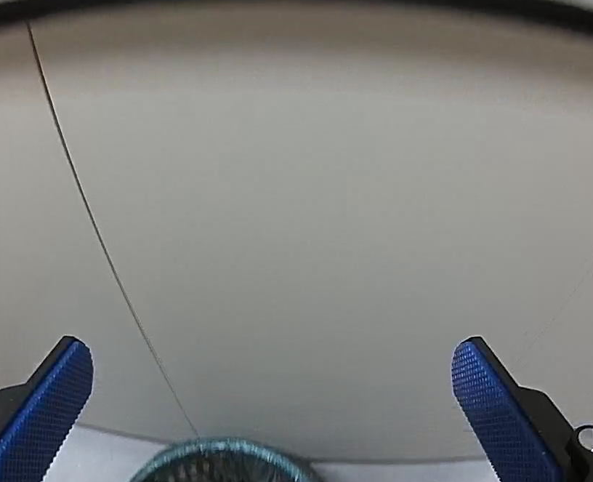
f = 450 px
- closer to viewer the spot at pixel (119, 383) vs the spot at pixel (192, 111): spot at pixel (192, 111)
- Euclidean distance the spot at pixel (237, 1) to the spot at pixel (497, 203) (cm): 19
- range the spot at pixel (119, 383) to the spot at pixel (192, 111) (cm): 41
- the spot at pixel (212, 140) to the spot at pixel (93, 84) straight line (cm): 7
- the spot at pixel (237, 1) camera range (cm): 18
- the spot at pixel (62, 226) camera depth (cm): 30
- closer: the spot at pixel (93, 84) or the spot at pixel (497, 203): spot at pixel (93, 84)
